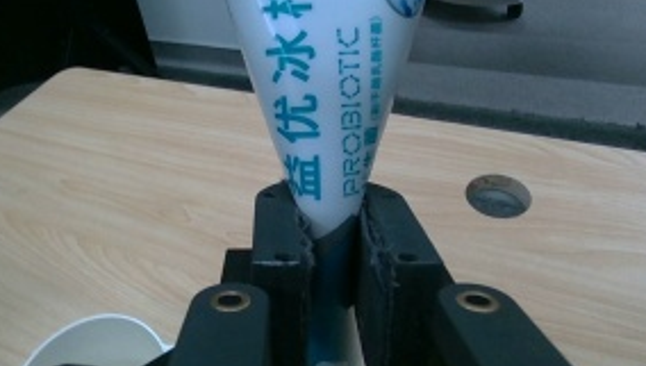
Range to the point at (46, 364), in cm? 22.8 centimetres
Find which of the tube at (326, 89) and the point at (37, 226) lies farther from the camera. the point at (37, 226)
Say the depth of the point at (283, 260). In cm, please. 7.6 centimetres
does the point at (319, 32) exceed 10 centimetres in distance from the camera no
